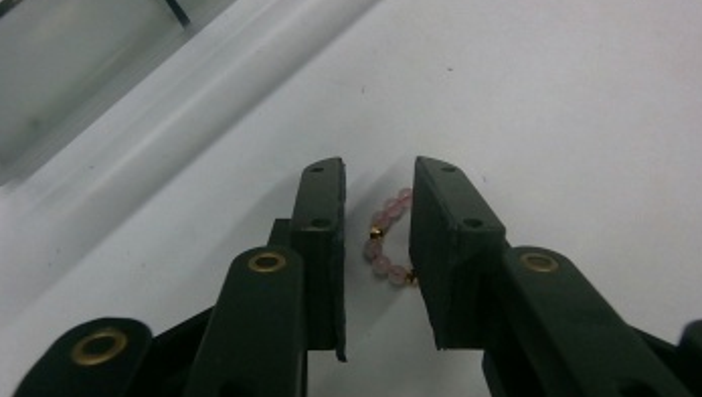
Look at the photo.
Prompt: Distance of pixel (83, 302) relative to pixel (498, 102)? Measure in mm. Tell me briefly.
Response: 119 millimeters

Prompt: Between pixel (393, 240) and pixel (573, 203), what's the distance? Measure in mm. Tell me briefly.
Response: Straight line: 47 millimeters.

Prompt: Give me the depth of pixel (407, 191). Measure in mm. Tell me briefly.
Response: 113 millimeters.

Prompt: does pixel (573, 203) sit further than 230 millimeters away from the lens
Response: Nope

